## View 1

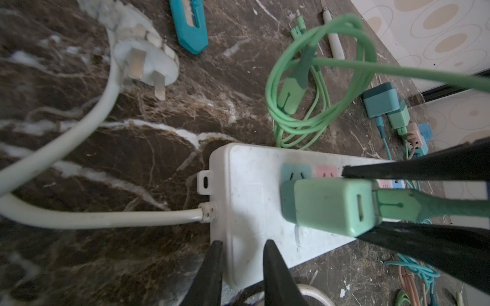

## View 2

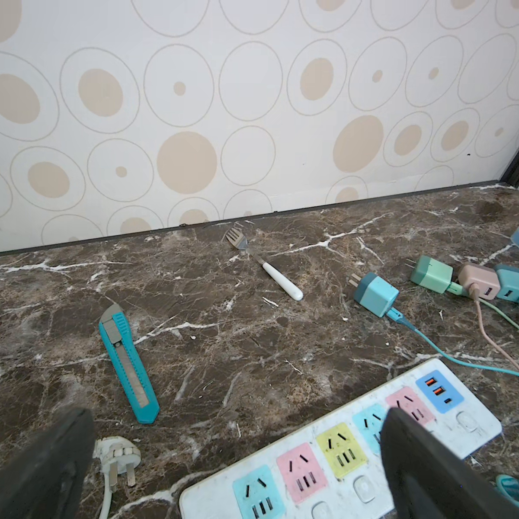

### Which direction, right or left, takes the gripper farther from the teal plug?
Left.

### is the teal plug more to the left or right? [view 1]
Right.

